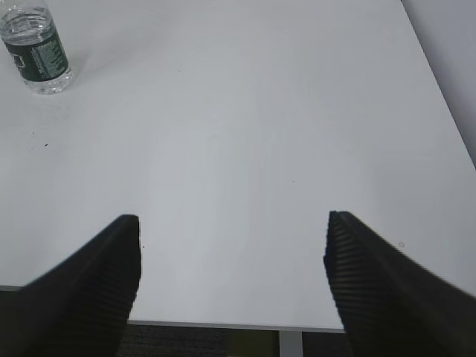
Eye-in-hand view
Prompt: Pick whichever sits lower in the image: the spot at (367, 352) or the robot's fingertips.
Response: The spot at (367, 352).

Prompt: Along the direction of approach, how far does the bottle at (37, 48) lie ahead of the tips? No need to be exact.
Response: Approximately 34 cm.

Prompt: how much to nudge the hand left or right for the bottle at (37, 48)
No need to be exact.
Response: 22 cm to the left.

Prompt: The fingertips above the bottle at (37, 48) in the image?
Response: No.

